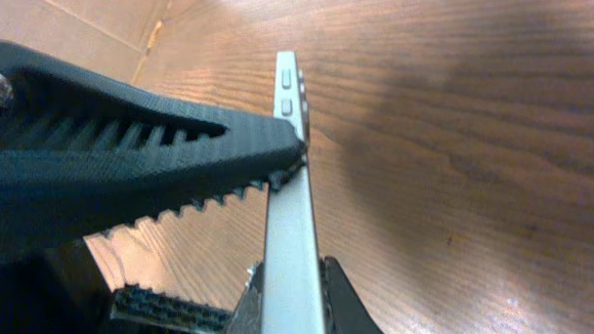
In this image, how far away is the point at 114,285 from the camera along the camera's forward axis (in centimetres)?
47.0

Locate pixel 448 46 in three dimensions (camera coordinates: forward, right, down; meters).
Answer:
(0.221, 0.100, -0.079)

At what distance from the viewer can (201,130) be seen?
2.67 inches

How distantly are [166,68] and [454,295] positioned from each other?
612mm

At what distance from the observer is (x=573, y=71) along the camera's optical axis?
0.167m

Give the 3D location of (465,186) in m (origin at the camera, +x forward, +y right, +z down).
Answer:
(0.184, 0.093, 0.011)

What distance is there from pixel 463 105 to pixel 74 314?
21.5 centimetres

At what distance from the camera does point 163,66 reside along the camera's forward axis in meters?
0.636

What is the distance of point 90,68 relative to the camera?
2.252ft

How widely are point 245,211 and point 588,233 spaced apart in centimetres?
24.3

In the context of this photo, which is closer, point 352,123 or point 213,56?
point 352,123

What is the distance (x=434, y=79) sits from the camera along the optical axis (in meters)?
0.219

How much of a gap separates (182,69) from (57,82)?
20.97 inches

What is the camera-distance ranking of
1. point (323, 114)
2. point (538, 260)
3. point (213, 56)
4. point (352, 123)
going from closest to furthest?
1. point (538, 260)
2. point (352, 123)
3. point (323, 114)
4. point (213, 56)

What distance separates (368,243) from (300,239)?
149 mm

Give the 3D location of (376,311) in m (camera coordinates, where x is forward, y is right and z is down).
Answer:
(0.195, 0.047, 0.085)

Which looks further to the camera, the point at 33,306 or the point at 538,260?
the point at 538,260

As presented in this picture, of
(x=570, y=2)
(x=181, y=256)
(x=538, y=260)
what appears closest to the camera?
(x=538, y=260)

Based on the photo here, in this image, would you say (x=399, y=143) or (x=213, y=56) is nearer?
(x=399, y=143)

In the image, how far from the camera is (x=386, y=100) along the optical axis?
9.47 inches

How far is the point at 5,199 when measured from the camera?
42mm

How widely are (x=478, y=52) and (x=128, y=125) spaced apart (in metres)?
0.208

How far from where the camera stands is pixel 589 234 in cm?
14.3
